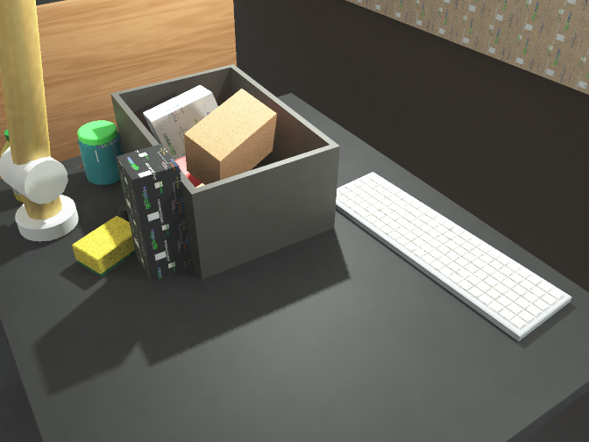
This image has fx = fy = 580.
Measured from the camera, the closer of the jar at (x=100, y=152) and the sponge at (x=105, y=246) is the sponge.
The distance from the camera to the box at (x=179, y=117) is 1019 mm.
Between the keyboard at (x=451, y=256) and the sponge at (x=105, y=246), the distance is 568 mm.
